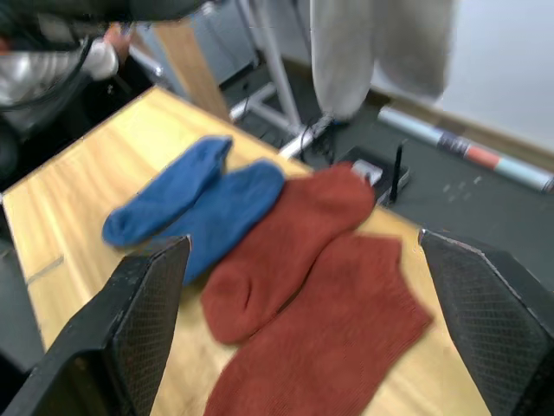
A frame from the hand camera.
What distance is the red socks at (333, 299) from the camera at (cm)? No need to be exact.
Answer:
25 cm.
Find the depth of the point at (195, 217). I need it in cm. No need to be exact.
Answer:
35 cm.
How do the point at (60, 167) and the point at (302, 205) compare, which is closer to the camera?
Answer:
The point at (302, 205).
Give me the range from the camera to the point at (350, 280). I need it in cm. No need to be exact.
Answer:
25 cm.
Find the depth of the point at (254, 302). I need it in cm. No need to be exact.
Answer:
25 cm.
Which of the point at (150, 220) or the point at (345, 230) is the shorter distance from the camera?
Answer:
The point at (345, 230).
